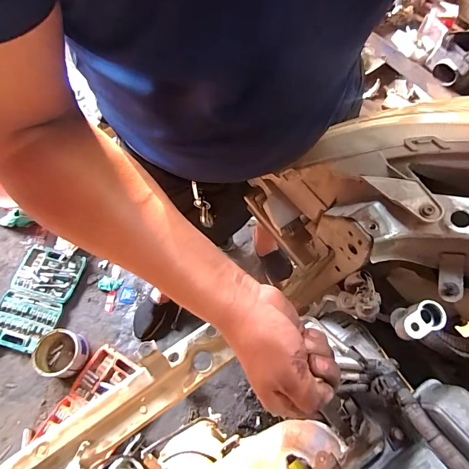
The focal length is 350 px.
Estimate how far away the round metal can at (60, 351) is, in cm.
123.5
